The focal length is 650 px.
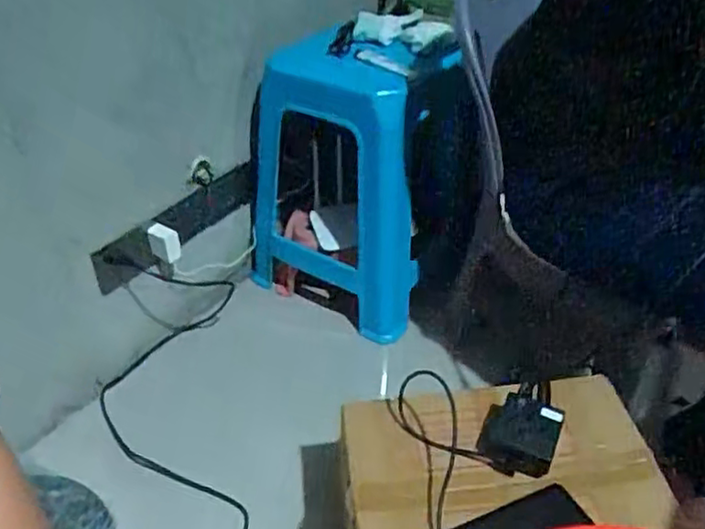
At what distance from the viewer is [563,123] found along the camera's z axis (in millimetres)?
796

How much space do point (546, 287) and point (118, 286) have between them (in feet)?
2.331

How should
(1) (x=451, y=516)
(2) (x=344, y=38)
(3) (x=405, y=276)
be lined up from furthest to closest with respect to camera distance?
(3) (x=405, y=276), (2) (x=344, y=38), (1) (x=451, y=516)

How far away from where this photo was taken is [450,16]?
117.0 cm

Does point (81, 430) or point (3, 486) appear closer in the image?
point (3, 486)

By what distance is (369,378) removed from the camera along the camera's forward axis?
3.974 feet

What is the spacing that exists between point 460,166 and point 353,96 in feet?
0.661

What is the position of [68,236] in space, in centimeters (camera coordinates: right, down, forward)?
(-44.6, -4.4, 102.7)

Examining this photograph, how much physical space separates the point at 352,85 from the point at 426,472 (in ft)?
1.951

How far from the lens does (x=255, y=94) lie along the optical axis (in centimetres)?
114.3

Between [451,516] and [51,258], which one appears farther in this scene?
[51,258]

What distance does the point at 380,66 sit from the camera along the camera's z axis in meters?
1.051

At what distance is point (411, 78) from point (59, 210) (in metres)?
0.580

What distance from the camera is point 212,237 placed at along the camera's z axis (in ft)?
4.353

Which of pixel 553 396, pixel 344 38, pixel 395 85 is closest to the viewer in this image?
pixel 553 396

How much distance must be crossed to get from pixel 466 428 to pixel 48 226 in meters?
0.697

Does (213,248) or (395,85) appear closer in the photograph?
(395,85)

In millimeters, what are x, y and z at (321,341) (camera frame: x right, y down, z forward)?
(-59, 149, 1257)

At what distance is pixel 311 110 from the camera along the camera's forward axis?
110.9 centimetres

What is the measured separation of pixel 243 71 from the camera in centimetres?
105.9

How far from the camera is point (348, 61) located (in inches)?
42.23

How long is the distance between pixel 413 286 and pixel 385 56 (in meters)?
0.427

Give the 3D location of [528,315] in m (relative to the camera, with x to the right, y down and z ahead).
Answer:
(0.311, 0.090, 1.154)
